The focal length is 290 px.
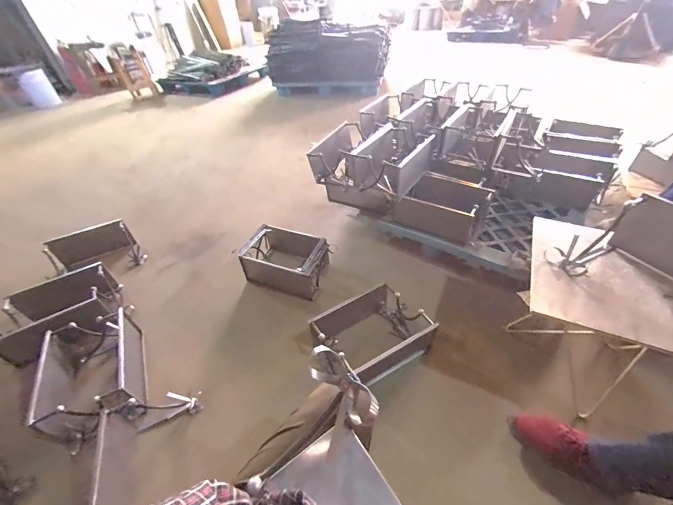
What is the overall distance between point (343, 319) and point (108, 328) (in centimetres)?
88.6

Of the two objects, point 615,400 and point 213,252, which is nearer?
point 615,400

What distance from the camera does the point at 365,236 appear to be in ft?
4.864

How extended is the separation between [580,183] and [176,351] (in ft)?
6.020

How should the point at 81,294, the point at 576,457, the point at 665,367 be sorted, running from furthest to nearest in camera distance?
the point at 81,294, the point at 665,367, the point at 576,457

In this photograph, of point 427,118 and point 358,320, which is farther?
point 427,118

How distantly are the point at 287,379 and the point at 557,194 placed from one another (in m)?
1.402

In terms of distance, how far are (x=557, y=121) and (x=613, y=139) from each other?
0.951 feet

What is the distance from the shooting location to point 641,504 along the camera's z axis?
0.629 metres

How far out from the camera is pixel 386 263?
1.445m

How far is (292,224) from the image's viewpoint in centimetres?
182.1

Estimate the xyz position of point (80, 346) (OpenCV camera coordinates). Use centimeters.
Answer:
(-93.4, 34.3, 106.5)

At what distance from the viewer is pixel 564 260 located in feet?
2.363

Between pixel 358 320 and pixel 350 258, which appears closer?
pixel 358 320

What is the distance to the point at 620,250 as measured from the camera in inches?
29.91

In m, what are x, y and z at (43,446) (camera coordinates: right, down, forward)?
(-0.817, 0.541, 0.813)

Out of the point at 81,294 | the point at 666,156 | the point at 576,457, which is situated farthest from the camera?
the point at 666,156

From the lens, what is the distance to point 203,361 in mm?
1131

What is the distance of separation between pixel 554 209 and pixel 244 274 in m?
1.418

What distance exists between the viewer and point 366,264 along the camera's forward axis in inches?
58.39

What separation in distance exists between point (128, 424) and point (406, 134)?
1590 mm

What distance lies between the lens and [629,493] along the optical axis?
24.73 inches

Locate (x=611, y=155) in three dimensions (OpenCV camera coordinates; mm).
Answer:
(1310, -460, 1388)
